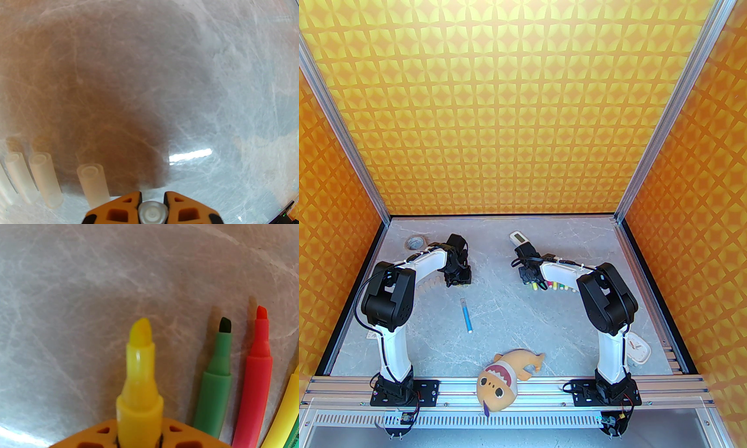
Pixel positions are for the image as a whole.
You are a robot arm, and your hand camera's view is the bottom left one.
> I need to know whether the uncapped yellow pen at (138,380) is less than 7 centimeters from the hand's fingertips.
yes
